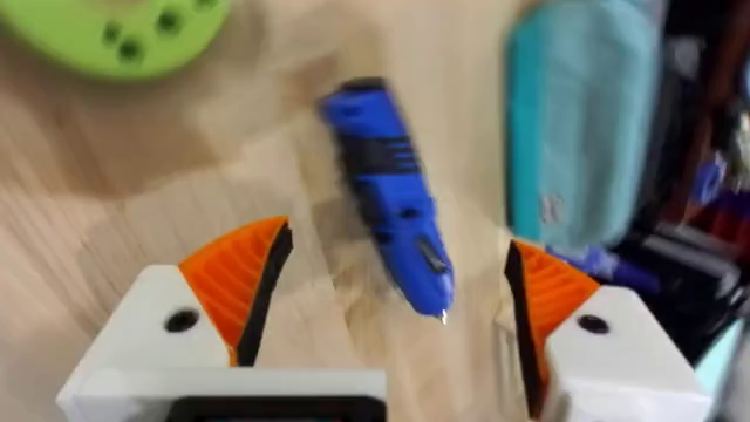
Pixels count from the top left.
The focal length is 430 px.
### In the real world, how wide is the blue screwdriver? Tell me briefly.
My estimate is 48 mm.

### How far does the blue screwdriver lie from the point of view of this shot? Tell me briefly.
I'd say 274 mm.

